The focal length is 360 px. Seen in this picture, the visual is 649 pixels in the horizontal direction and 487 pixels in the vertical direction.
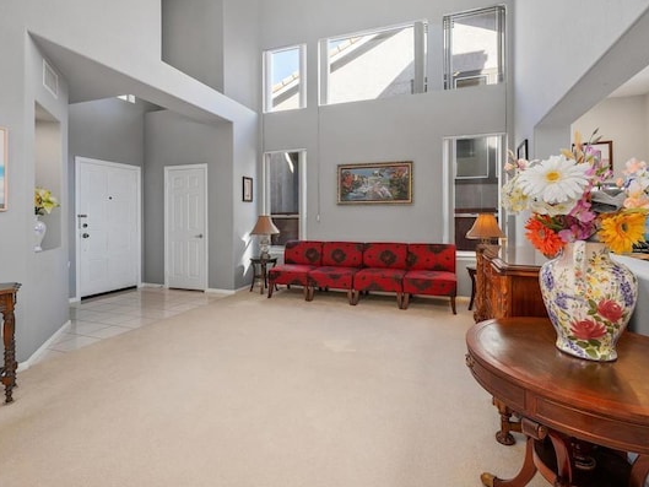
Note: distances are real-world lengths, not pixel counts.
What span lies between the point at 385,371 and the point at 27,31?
13.0 ft

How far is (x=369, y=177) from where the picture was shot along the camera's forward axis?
574 centimetres

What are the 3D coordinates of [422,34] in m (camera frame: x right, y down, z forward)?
(1.54, -3.27, 5.47)

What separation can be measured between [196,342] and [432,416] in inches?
91.5

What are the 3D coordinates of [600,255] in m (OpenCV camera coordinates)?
(0.88, 0.04, 1.10)

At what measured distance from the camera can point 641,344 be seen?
1.22 m

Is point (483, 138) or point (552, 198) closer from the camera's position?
point (552, 198)

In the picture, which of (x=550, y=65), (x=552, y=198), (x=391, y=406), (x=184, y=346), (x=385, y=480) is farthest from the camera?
(x=184, y=346)

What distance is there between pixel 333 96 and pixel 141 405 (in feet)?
17.6

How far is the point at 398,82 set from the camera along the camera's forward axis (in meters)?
5.71

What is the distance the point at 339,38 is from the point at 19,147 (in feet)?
16.1

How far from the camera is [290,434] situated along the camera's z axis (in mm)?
1994

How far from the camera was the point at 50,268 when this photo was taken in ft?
11.5

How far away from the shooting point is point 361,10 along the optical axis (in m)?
5.73

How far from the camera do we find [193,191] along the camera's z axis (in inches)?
241

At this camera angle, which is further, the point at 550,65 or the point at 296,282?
the point at 296,282

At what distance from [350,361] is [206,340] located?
58.6 inches

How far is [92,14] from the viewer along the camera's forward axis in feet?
11.3

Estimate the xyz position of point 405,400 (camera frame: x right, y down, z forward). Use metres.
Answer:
(0.54, 1.04, 2.35)

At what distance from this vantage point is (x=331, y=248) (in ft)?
18.7

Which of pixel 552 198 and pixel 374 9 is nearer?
pixel 552 198

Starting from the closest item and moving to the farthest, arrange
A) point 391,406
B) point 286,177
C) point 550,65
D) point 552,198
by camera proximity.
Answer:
point 552,198 → point 391,406 → point 550,65 → point 286,177

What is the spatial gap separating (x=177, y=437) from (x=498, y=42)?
609 centimetres
